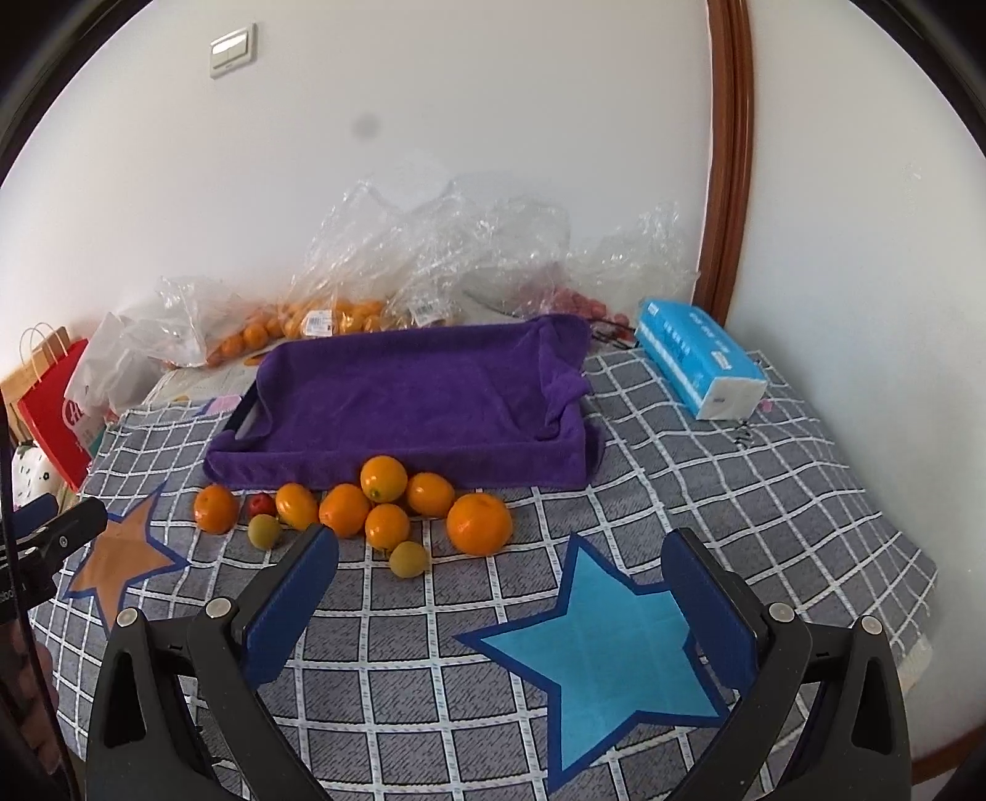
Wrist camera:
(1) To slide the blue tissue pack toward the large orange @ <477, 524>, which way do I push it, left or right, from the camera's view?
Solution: Left.
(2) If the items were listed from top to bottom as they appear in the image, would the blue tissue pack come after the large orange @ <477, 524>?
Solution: No.
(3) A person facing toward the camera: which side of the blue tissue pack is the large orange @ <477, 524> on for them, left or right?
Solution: Right.
